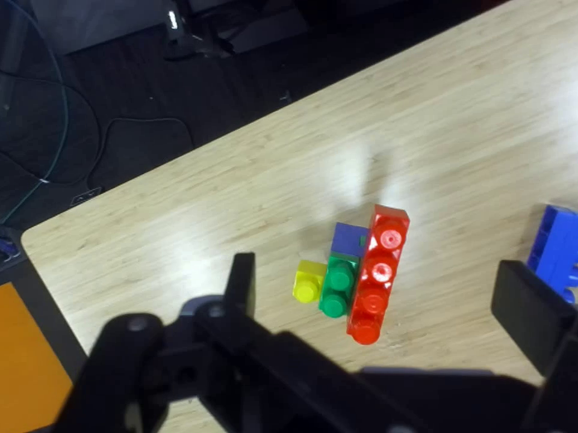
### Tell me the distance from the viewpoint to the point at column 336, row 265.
The distance between the lens and the point at column 336, row 265 is 471 millimeters.

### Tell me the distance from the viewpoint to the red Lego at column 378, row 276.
The distance between the lens and the red Lego at column 378, row 276 is 405 millimeters.

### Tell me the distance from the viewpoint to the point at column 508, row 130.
The distance between the lens and the point at column 508, row 130 is 514 millimeters.

